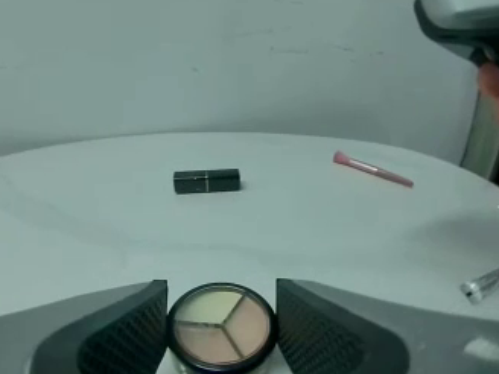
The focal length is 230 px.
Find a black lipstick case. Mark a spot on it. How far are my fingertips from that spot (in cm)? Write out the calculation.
Where the fingertips would meet: at (245, 275), depth: about 11.0 cm
Black lipstick case: at (206, 181), depth: about 24.8 cm
Ahead = object depth - fingertip depth = 24.8 - 11.0 = 13.8 cm
Right of the fingertips: about -3.3 cm
Down from the fingertips: about -4.1 cm
Total distance = sqrt(ahead^2 + right^2 + down^2) = sqrt(13.8^2 + (-3.3)^2 + (-4.1)^2) = 14.8 cm
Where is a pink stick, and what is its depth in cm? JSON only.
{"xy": [373, 169], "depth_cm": 29.2}
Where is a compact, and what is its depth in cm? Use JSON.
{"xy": [221, 330], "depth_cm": 8.8}
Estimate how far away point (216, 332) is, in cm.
8.7
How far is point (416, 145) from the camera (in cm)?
61.7
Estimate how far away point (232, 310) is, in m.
0.094
